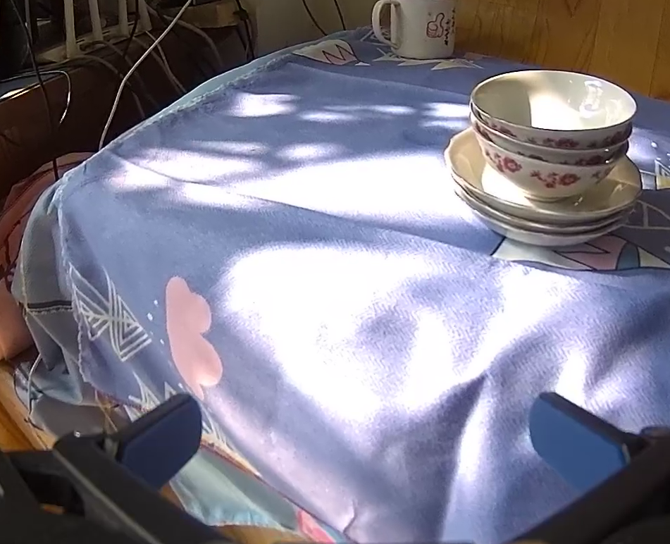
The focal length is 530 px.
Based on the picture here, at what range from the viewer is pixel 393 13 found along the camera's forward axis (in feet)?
2.020

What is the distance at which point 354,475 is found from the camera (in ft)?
0.838

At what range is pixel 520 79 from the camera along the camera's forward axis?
0.299 metres

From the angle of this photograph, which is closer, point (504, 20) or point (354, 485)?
point (354, 485)

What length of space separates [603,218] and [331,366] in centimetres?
16.2

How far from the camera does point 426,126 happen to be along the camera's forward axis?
416 millimetres

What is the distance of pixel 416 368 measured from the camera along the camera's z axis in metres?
0.236

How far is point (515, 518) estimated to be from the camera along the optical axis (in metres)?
0.205

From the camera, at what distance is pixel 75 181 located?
37.4 cm

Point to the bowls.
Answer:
(552,124)

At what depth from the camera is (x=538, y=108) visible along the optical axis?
30.0cm

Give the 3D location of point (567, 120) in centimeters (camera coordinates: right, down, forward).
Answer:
(14.1, -9.4, 29.2)

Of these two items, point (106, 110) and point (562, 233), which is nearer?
point (562, 233)

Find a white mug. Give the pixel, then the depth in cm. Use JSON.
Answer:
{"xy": [420, 22], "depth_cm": 60.1}

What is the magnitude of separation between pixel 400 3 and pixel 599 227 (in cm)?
47.0

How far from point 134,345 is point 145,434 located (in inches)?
11.70

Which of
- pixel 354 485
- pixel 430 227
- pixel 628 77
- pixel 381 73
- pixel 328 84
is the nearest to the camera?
pixel 354 485

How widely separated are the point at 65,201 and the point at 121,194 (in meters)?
0.068

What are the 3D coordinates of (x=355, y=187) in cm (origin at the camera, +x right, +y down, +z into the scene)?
(1.3, -5.4, 33.6)
